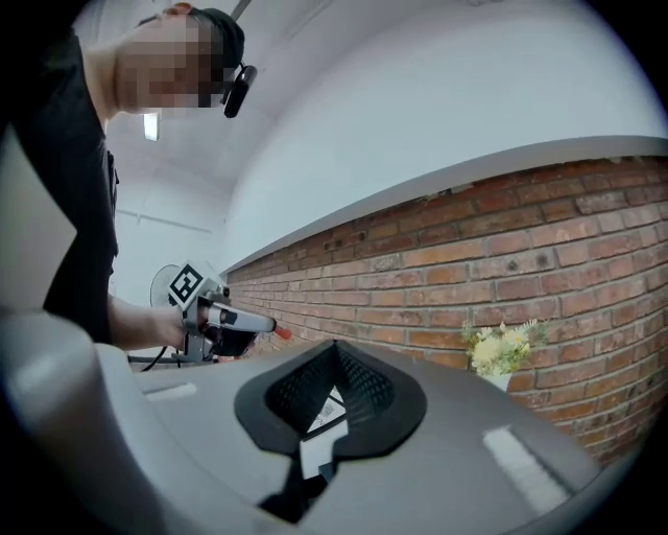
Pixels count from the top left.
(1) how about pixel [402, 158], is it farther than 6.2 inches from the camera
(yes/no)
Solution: yes
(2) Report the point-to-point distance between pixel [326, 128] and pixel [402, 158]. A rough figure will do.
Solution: Pixel [326, 128] and pixel [402, 158] sit about 22 inches from each other.
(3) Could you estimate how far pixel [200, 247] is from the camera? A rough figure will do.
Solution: Pixel [200, 247] lies at roughly 83 inches from the camera.
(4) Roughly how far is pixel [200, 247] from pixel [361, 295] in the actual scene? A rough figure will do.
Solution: Taking depth into account, pixel [200, 247] and pixel [361, 295] are 111 inches apart.
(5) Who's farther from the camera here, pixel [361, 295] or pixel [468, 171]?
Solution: Seen from the camera, of pixel [361, 295] and pixel [468, 171] the further one is pixel [361, 295].
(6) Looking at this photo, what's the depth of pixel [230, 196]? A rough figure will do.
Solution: The distance from the camera to pixel [230, 196] is 98 inches.
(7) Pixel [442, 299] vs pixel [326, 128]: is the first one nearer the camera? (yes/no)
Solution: yes
